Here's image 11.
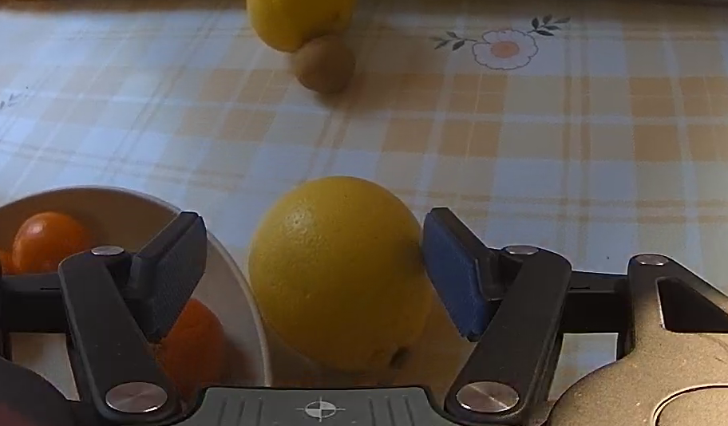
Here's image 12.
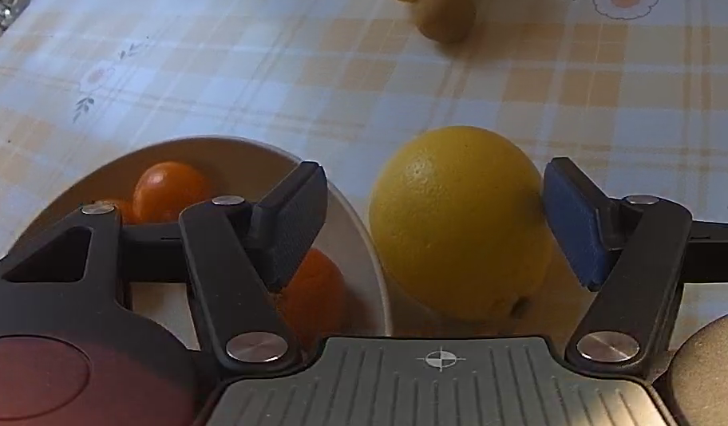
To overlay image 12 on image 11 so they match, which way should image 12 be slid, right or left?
left
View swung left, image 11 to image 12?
yes
